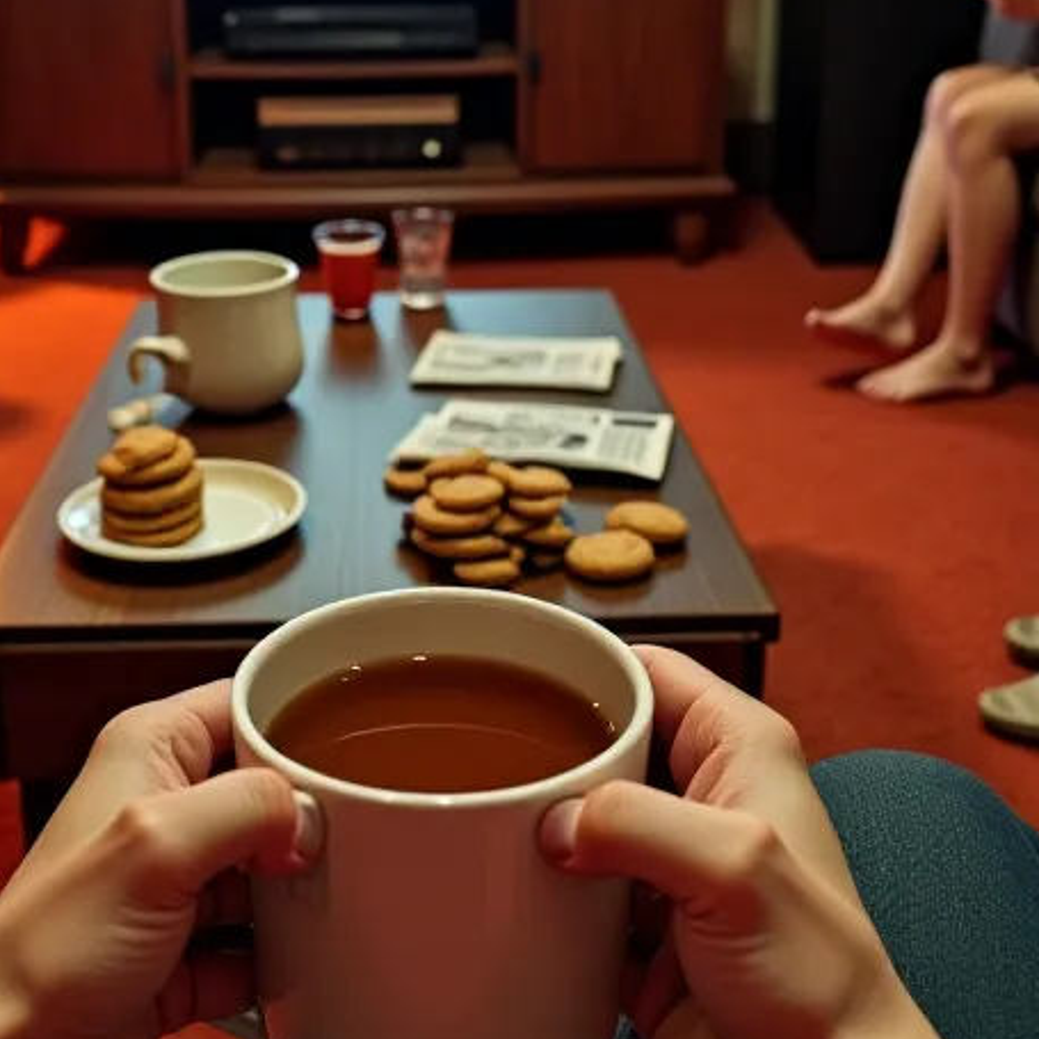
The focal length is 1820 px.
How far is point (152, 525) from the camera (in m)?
1.499
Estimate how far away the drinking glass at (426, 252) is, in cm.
223.0
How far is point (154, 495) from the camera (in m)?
1.491
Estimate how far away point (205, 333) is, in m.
1.748
